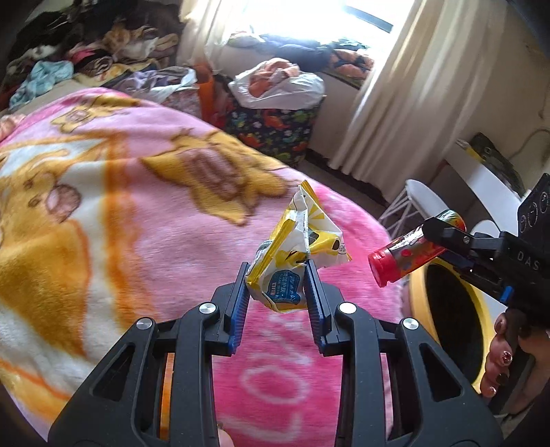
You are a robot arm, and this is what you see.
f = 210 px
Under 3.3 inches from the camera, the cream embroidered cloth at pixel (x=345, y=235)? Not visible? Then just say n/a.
n/a
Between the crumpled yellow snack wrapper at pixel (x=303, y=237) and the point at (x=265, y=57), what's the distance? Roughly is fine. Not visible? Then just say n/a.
62 inches
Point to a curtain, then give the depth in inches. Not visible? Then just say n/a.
(x=388, y=103), 38 inches
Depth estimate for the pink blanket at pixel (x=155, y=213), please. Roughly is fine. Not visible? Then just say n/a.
7 inches
